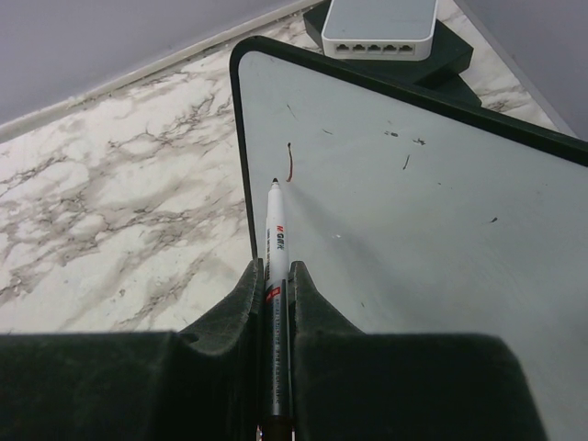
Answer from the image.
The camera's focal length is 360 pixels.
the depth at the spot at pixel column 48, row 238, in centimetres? Roughly 41.8 cm
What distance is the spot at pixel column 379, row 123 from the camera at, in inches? Roughly 5.7 in
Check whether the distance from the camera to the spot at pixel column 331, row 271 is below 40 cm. Yes
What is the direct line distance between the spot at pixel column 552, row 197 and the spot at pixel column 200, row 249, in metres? Roughly 0.310 m
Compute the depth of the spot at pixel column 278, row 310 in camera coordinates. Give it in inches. Roughly 4.4 in
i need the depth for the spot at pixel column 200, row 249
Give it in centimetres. Roughly 36.7 cm
